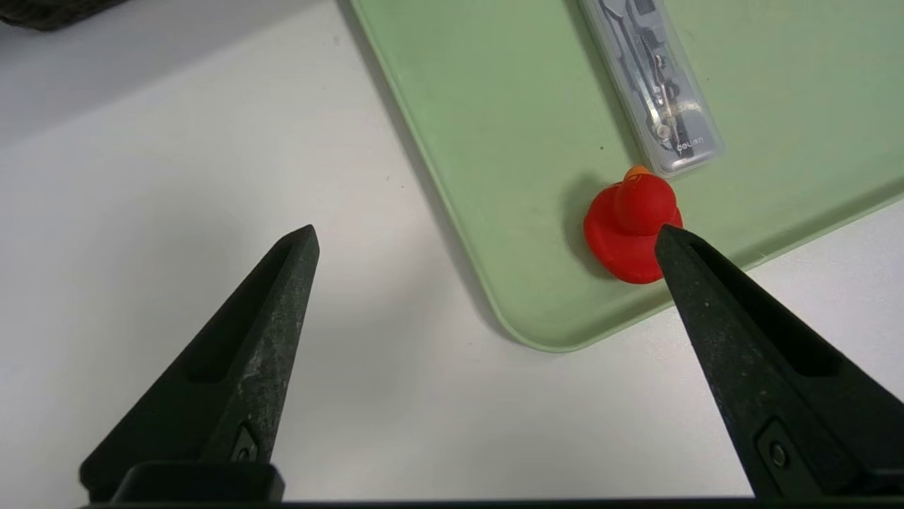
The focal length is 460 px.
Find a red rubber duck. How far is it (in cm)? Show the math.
Position in the image: (635, 206)
Edge pixels: (612, 274), (653, 174)
Size in pixels = √((653 - 612)² + (274 - 174)²) = 108 px
Real size ≈ 4.9 cm
Depth = focal length × real size / size in pixels = 460 × 4.9 / 108 = 20.9 cm
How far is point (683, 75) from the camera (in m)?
0.234
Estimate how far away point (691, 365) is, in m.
0.232
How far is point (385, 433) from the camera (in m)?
0.231
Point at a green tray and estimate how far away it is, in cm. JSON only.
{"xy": [494, 68], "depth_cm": 24.7}
